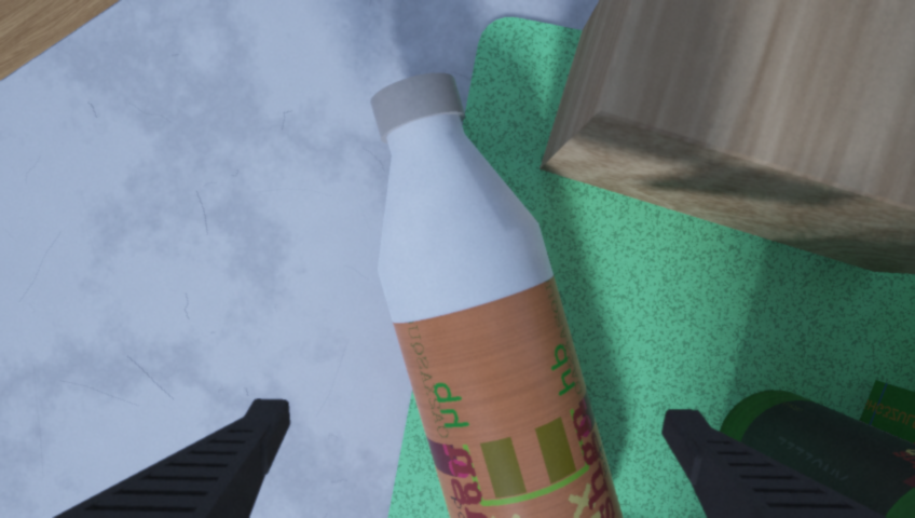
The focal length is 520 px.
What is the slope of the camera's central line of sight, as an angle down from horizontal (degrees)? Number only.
89

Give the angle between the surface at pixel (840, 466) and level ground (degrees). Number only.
90

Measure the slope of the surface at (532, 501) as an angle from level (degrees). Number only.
0

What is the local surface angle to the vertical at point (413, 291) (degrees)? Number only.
55

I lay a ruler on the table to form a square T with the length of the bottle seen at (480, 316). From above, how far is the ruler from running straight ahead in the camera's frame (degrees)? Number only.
74

